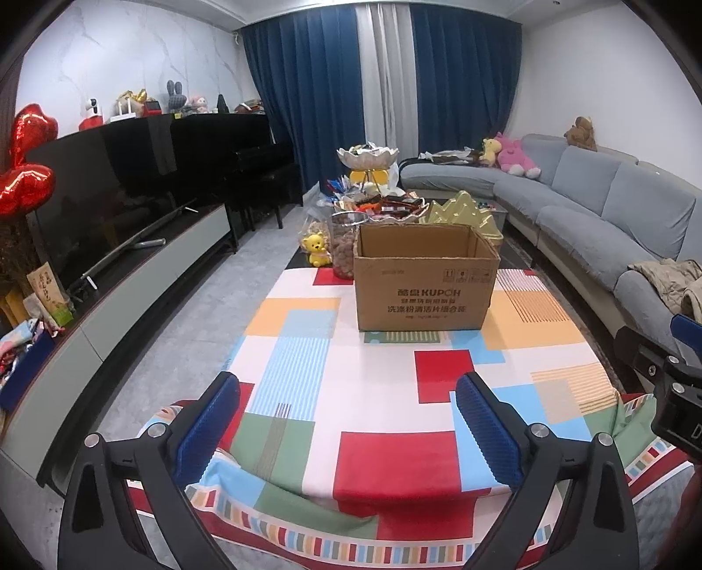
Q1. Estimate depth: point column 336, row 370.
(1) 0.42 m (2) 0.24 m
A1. (1)

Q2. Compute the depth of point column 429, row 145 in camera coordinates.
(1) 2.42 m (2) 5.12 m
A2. (1)

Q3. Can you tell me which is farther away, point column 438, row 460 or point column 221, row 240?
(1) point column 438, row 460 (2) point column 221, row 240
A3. (2)

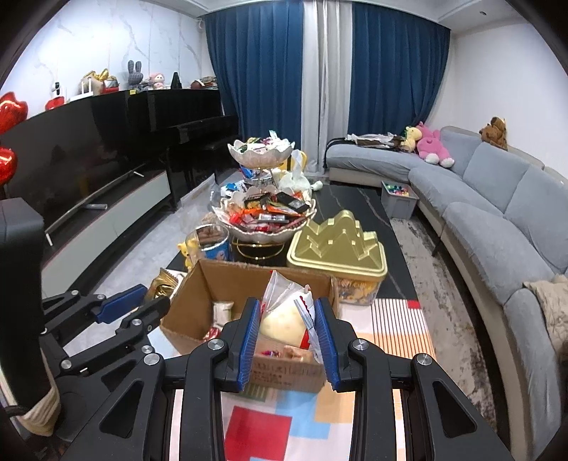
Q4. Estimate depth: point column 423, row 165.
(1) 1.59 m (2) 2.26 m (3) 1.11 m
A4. (1)

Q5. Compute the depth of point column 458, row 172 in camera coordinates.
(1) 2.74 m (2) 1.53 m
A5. (2)

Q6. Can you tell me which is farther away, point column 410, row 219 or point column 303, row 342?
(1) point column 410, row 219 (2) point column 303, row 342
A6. (1)

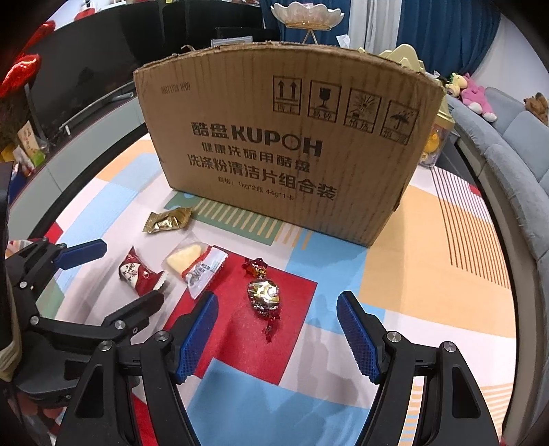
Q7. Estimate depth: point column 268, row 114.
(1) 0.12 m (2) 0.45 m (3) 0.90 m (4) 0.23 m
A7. (1)

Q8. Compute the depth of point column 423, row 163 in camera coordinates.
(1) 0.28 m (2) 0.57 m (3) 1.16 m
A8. (1)

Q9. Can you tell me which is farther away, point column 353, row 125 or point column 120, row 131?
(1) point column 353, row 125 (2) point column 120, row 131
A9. (2)

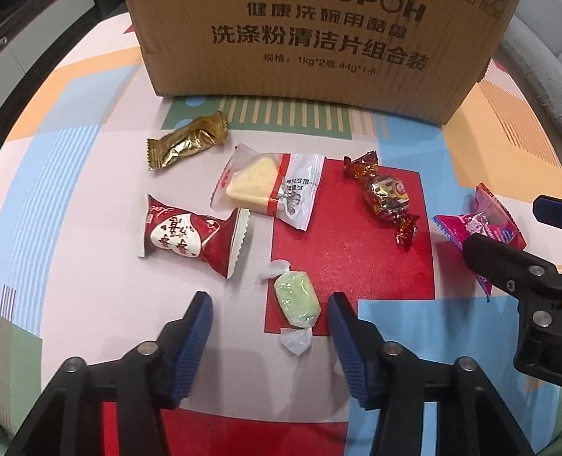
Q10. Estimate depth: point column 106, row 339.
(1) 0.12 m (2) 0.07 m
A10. (1)

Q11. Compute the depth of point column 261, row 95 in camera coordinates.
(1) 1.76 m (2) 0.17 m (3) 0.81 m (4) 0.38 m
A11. (2)

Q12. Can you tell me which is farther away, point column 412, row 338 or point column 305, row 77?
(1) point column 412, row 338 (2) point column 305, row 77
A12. (2)

